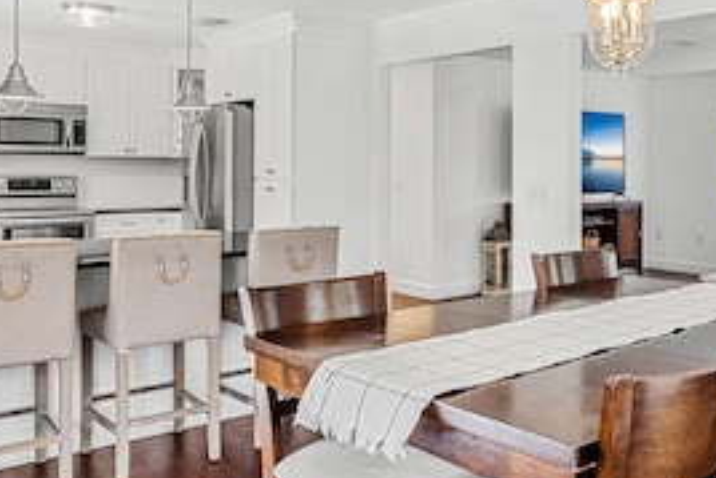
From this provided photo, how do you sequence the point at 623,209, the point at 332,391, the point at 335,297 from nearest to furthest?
the point at 332,391
the point at 335,297
the point at 623,209

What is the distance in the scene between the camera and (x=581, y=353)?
6.06 ft

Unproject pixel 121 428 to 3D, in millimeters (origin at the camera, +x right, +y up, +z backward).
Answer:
(-906, -740, -3568)

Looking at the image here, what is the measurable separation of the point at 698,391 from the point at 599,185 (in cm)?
749

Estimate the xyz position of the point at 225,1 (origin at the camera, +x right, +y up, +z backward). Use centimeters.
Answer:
(-83, 155, -544)

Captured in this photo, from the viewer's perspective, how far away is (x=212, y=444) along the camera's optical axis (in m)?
3.81

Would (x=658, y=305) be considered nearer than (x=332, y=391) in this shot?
No

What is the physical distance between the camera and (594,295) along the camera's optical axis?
8.73 ft

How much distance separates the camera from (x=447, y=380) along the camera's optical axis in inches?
64.8

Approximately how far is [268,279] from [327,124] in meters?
2.18

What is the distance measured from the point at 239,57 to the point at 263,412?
4.72 metres

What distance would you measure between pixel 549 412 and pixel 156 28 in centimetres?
574

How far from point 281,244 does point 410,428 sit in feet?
8.22

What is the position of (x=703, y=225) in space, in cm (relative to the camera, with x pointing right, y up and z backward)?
(377, 13, -853)

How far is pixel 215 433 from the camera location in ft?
12.5

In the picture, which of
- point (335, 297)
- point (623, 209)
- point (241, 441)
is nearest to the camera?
point (335, 297)

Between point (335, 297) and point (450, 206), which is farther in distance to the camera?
point (450, 206)

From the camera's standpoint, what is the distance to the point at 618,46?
2.34 metres

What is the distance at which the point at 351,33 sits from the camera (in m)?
5.95

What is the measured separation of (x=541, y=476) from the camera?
4.30ft

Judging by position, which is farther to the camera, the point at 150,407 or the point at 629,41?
the point at 150,407

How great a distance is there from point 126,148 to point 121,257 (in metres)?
4.18

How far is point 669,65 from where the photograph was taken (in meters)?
8.01
